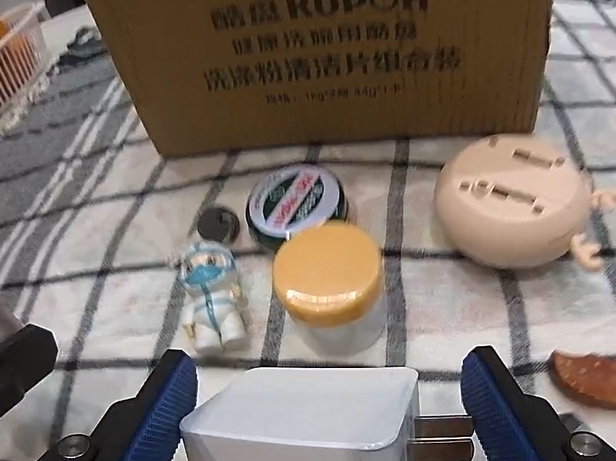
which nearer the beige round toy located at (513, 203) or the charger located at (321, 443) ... charger
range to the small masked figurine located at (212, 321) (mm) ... 182
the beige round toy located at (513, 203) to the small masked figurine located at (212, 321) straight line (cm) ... 13
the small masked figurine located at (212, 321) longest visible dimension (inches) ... 2
